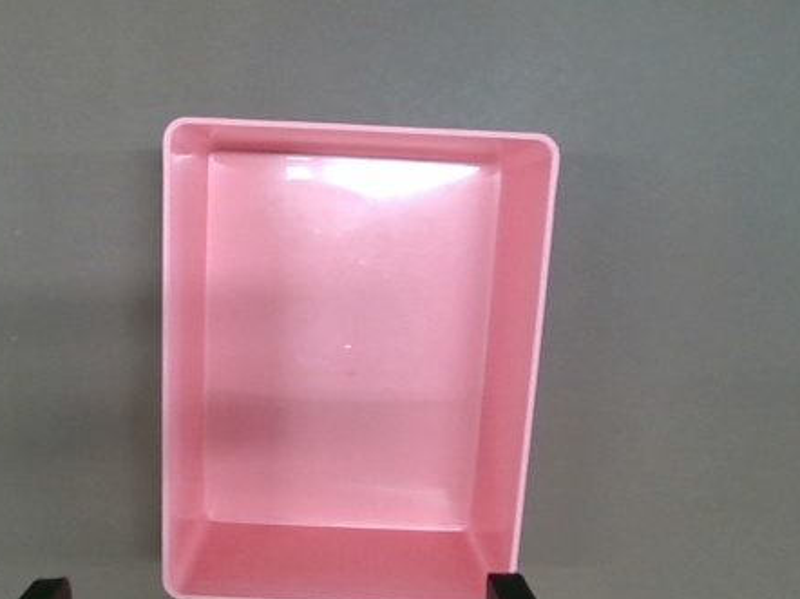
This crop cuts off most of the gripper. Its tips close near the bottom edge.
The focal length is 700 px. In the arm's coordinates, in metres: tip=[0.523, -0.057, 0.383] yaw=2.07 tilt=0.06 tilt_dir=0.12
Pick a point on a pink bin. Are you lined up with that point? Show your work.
Pink bin: pixel (350, 359)
Spot straight below the gripper: (318, 323)
Gap right in the picture ≈ 0.024 m
Gap up in the picture ≈ -0.028 m
Picture right, in the arm's axes = (cos(yaw), sin(yaw)) = (cos(2.07), sin(2.07)) = (-0.479, 0.878)
Picture up, in the arm's axes = (-sin(yaw), cos(yaw)) = (-0.878, -0.479)
Move = gap right × picture right + gap up × picture up = 0.024 × (-0.479, 0.878) + (-0.028) × (-0.878, -0.479) = (0.013, 0.034) m
Goal = tip + move = (0.523, -0.057) + (0.013, 0.034) = (0.536, -0.023) m
Length of the move = √(0.013² + 0.034²) = 0.036 m
Lined up (within 0.02 m)? 0.036 ≥ 0.02, so no
